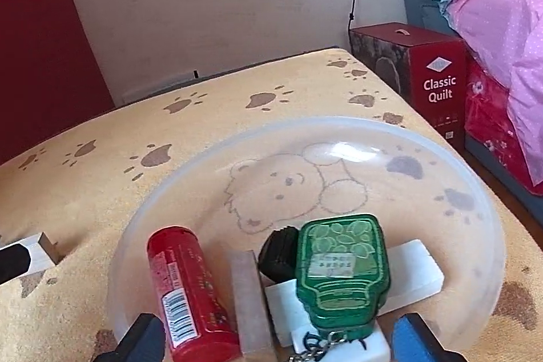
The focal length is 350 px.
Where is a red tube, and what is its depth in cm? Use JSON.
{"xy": [192, 297], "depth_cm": 17.2}
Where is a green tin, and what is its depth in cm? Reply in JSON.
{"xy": [343, 270], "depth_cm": 15.4}
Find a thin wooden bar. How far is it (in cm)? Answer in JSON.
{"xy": [252, 315], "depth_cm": 15.8}
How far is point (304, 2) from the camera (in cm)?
141.6
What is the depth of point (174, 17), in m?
1.383
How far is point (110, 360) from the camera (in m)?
0.082
